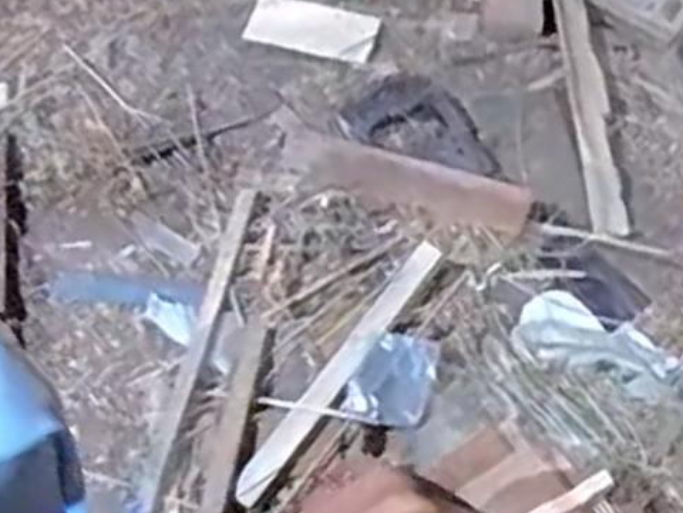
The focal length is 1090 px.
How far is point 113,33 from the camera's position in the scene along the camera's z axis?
3.432 feet

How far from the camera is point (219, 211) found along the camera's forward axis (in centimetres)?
95.3

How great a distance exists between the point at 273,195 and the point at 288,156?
41mm

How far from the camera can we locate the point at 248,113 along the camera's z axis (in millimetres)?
1000

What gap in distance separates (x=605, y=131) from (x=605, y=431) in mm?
304

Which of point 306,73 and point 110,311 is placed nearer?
point 110,311

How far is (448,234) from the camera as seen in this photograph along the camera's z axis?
36.92 inches

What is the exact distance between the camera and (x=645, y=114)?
1.020 metres

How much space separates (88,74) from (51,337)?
0.255 meters

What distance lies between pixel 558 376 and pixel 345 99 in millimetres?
324

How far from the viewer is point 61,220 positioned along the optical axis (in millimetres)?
956

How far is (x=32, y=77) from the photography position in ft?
3.308

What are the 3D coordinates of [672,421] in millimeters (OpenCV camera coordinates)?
(260, 129, 849)

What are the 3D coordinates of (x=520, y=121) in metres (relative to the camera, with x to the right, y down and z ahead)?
(0.166, -0.125, 1.016)

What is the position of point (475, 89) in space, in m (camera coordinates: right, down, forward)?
(0.128, -0.158, 1.038)

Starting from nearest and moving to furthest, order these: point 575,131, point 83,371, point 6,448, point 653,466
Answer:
point 6,448 → point 653,466 → point 83,371 → point 575,131

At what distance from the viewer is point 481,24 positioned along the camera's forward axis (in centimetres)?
107.5

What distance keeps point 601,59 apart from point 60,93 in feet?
1.655

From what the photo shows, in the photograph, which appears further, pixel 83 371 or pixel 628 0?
pixel 628 0

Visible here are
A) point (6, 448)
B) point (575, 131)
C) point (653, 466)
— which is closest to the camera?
point (6, 448)

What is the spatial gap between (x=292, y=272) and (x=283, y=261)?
13mm

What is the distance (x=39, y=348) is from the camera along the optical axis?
35.95 inches
